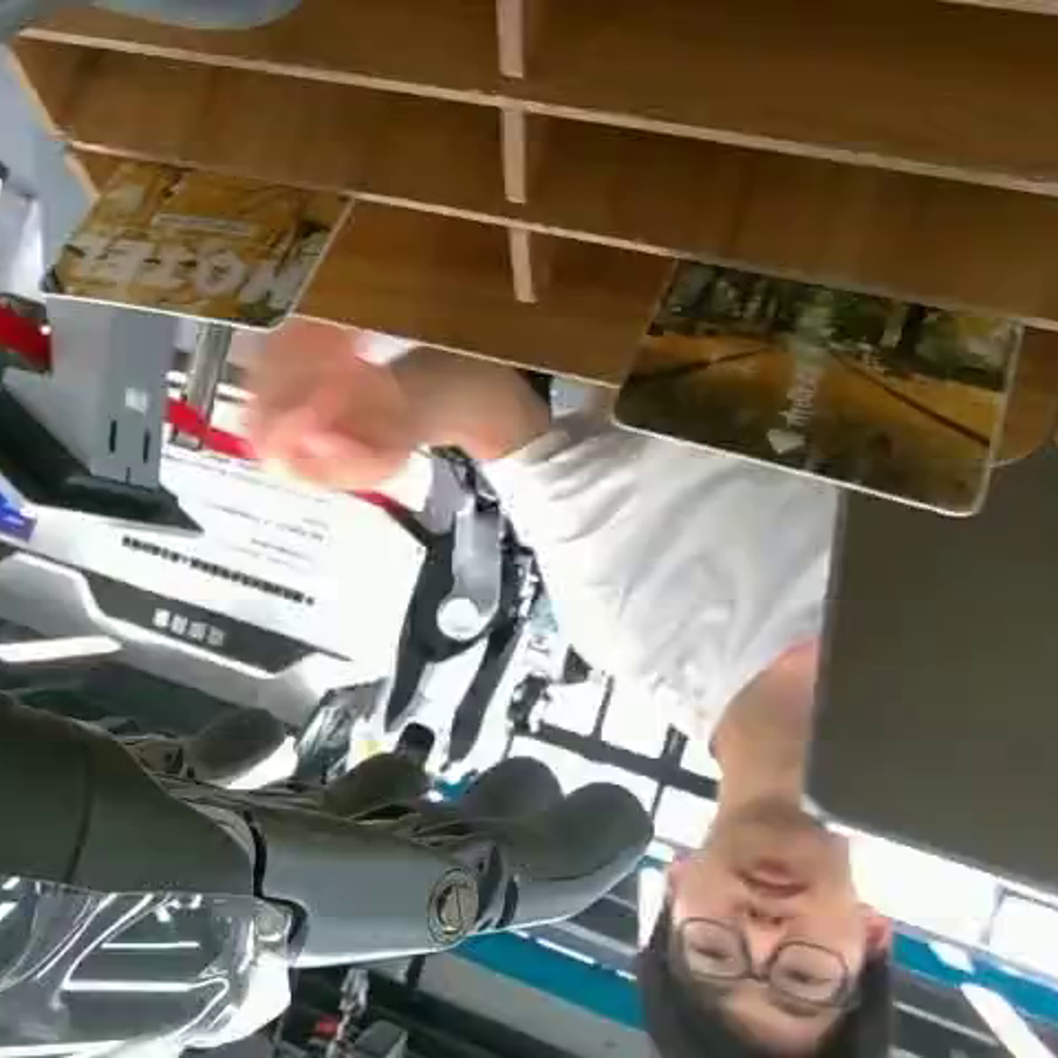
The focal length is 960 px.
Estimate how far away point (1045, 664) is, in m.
0.180
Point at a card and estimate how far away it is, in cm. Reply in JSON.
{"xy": [834, 384], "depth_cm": 14.7}
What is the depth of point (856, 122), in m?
0.132
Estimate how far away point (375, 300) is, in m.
0.205
